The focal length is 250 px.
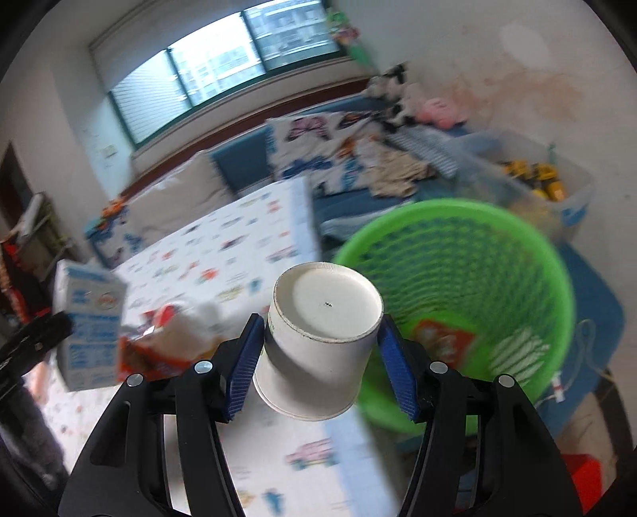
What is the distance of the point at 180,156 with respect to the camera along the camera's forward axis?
53.32 inches

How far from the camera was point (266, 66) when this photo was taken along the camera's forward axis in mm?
1511

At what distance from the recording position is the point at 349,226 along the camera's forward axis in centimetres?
88.3

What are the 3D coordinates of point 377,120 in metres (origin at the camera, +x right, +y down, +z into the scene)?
(0.290, -0.695, 1.094)

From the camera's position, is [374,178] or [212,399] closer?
[212,399]

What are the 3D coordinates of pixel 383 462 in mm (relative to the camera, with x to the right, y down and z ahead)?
(52, 172, 146)

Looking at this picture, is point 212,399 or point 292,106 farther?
point 292,106

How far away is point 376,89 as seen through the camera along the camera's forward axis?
106.3cm

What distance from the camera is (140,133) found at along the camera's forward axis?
5.130 feet

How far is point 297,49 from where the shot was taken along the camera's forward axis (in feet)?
4.806

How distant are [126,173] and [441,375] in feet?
7.498

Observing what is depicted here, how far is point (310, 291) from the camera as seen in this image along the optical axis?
11.4 centimetres

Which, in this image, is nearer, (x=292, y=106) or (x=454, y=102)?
(x=454, y=102)

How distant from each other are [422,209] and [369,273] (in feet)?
0.360

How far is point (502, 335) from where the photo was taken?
28.5 centimetres

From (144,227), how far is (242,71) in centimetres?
144.5

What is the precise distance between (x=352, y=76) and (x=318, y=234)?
183.7 cm

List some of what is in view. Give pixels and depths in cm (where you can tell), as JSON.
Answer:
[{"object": "white paper cup", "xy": [319, 342], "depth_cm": 9.3}, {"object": "red snack wrapper", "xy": [147, 354], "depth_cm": 20.3}, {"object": "green mesh basket", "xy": [530, 278]}, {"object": "orange wrapper", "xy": [444, 338], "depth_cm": 33.3}]
